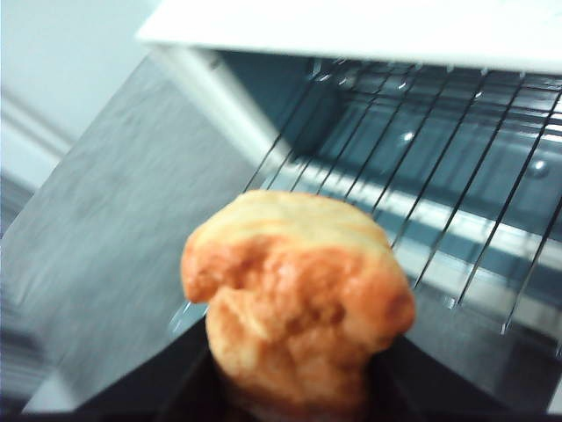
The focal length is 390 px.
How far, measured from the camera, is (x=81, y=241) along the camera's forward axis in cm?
54.8

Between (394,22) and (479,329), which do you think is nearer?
(394,22)

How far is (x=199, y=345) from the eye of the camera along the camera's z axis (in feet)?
0.288

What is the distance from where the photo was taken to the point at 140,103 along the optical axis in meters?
0.662

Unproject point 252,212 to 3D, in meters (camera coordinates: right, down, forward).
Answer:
(-0.008, 0.001, 0.091)

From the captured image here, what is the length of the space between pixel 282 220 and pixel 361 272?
0.070ft

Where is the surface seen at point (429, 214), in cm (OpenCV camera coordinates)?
(10.7, 0.3, 29.9)

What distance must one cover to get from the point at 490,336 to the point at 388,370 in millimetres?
218

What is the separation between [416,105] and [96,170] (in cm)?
50.2

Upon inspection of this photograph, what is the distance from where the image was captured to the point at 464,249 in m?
0.285

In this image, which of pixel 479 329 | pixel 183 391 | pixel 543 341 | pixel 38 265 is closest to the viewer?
pixel 183 391

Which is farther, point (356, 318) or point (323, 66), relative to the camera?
point (323, 66)

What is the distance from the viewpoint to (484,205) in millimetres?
279

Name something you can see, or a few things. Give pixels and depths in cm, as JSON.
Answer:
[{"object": "bread", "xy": [295, 299], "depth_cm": 7.5}]

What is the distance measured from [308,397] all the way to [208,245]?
1.42 inches

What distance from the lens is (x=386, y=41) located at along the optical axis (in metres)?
0.137

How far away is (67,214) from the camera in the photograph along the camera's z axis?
23.72 inches

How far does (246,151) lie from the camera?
366mm
